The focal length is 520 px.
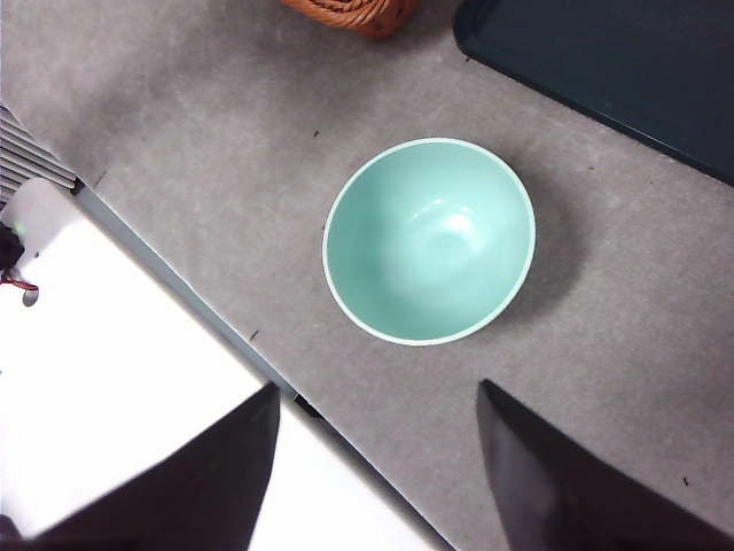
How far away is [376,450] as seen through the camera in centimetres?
32.0

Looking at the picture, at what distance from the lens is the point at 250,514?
4.04 inches

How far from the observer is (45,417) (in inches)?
16.29

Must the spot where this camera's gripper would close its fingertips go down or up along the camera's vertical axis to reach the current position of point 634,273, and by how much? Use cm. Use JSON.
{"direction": "up", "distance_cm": 3.0}

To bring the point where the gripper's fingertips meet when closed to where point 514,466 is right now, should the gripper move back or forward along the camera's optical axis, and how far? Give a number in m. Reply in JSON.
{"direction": "back", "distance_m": 0.027}

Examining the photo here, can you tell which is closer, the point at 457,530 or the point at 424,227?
the point at 457,530

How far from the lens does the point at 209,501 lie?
0.274 ft

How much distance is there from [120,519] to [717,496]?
0.287 meters

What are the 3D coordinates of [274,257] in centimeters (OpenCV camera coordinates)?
(-7.5, -1.2, 37.9)

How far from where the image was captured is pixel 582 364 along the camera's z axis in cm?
29.3

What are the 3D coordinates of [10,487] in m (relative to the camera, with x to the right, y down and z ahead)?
(-0.290, 0.169, 0.409)

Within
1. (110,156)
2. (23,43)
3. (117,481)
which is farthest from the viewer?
(23,43)

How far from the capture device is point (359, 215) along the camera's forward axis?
0.330m

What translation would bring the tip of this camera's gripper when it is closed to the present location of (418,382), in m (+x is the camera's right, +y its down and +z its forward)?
(0.025, 0.038, 0.199)

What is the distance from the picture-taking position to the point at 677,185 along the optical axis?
0.299m

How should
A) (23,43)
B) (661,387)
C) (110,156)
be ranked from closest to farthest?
(661,387), (110,156), (23,43)

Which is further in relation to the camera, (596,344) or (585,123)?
(585,123)

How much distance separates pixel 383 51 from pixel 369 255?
0.166 meters

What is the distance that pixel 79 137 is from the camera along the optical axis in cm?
48.2

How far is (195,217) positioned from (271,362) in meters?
0.139

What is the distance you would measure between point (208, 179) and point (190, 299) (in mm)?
98

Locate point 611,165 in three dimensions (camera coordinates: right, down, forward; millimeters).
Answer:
(143, -65, 314)

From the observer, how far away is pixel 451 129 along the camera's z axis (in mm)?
358

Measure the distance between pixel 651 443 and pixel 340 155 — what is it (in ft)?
0.884

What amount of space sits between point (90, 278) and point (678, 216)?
43.4cm

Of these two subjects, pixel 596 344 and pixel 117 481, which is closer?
pixel 596 344

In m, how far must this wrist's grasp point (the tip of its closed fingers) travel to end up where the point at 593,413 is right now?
0.206
